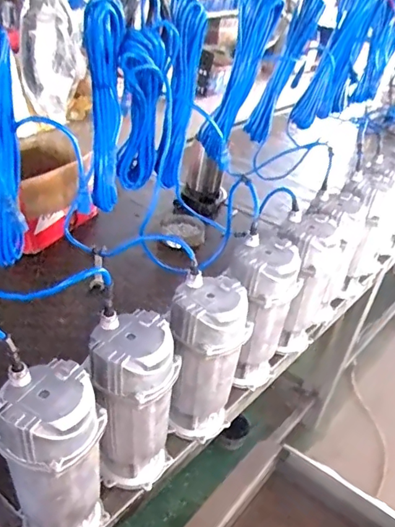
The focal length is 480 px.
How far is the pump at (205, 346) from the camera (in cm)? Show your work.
Edge pixels: (200, 273), (202, 442)
Actual span ≈ 30.0 cm
Span in pixels = √((202 - 200)² + (442 - 273)²) = 169 px
Distance from the camera = focal length · actual span / span in pixels = 480 · 30.0 / 169 = 85.2 cm
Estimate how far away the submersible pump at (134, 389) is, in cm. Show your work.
Edge pixels: (132, 312), (149, 490)
Actual span ≈ 28.5 cm
Span in pixels = √((149 - 132)² + (490 - 312)²) = 179 px
Distance from the camera = focal length · actual span / span in pixels = 480 · 28.5 / 179 = 76.4 cm
